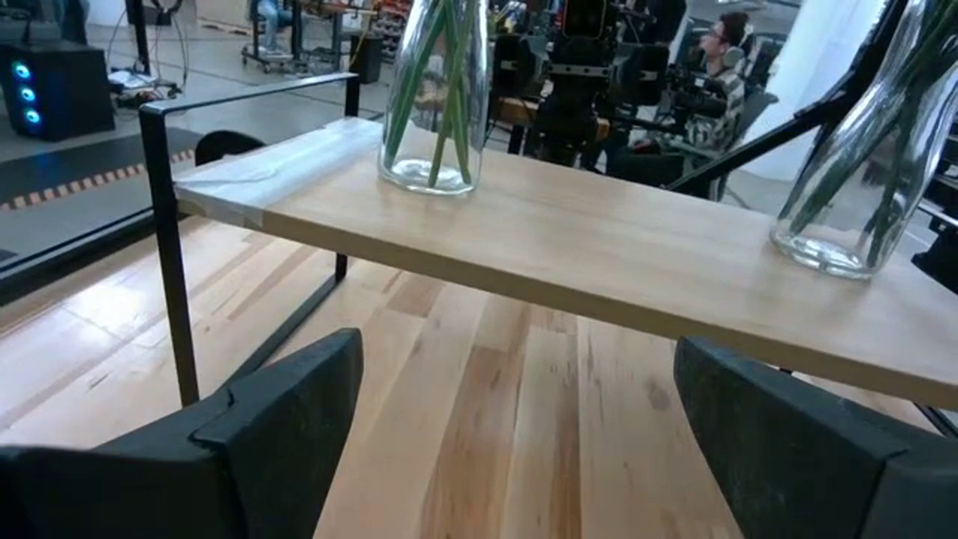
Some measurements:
(1) distance camera the vase seen at (434, 134)
(in mm)
Solution: around 262 millimeters
(2) how much up/down does the arm need to go, in the end effector's frame, to face the vase seen at (434, 134) straight on
(in mm)
Solution: up by 37 millimeters
(3) For alignment with the vase seen at (434, 134), is a left correction of the hand required?
Solution: yes
